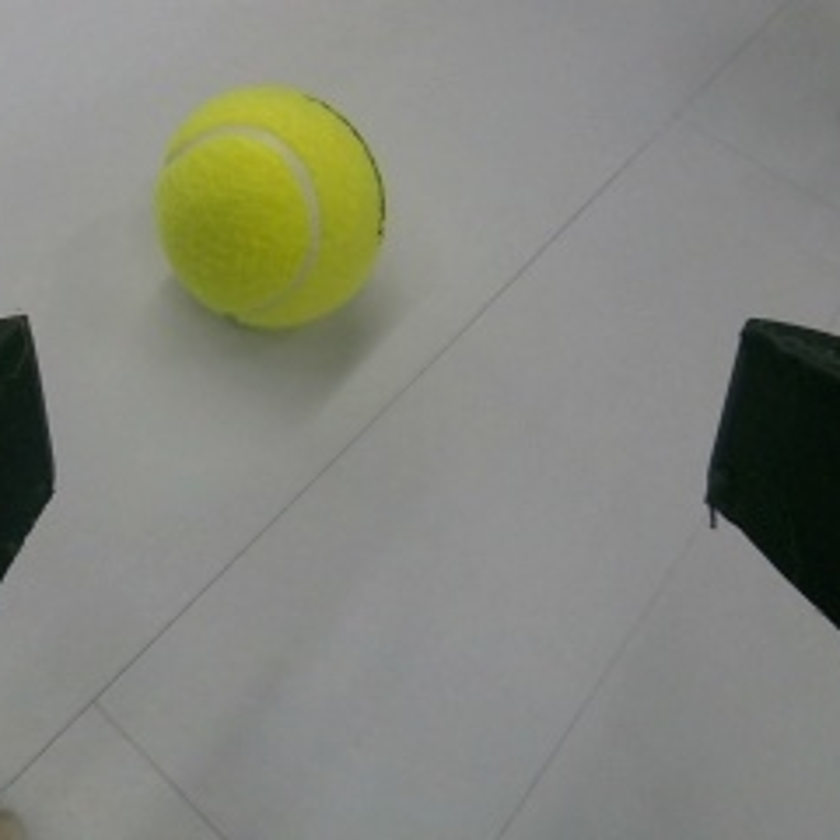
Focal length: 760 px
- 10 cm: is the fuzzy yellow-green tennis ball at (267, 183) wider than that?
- no
